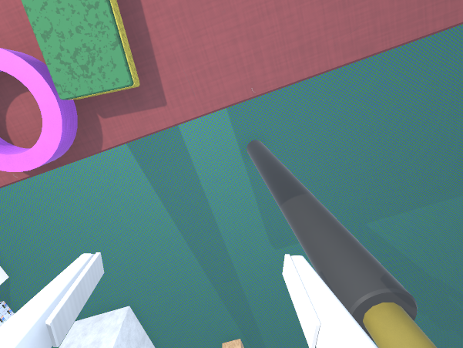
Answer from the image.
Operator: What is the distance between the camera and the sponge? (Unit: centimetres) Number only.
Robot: 17.8
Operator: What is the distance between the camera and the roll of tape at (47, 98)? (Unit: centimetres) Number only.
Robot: 19.3
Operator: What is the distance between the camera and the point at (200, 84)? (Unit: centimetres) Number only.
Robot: 21.4
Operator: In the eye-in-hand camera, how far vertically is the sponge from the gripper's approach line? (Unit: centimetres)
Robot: up by 12.7
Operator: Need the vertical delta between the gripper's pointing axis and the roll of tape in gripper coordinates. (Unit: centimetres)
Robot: up by 7.8
